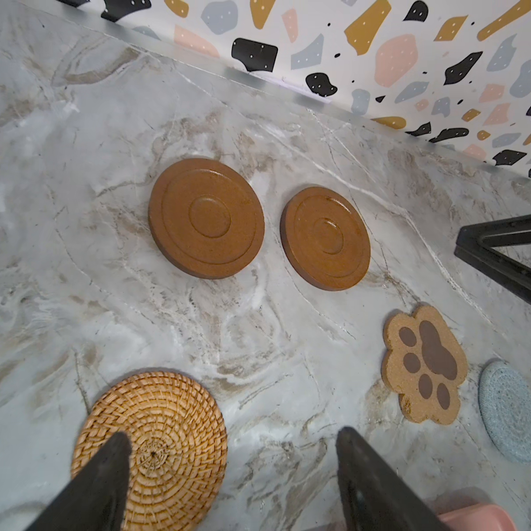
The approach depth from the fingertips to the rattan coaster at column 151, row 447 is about 0.074 m.
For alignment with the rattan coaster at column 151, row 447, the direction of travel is left.
